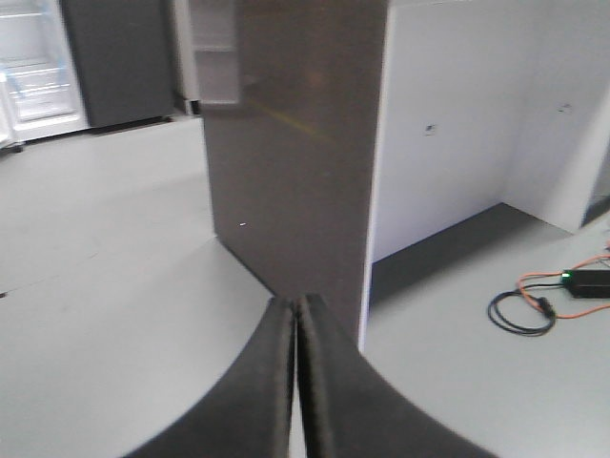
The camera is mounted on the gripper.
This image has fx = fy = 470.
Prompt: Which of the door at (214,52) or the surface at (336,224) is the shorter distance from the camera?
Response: surface at (336,224)

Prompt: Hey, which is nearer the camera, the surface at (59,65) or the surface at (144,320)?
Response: surface at (144,320)

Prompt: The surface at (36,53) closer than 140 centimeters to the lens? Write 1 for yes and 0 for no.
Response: 0

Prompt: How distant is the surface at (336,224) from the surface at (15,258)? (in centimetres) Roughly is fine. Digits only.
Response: 120

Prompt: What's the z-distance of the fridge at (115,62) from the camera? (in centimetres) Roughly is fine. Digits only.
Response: 251

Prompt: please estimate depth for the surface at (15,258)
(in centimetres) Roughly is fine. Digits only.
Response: 164

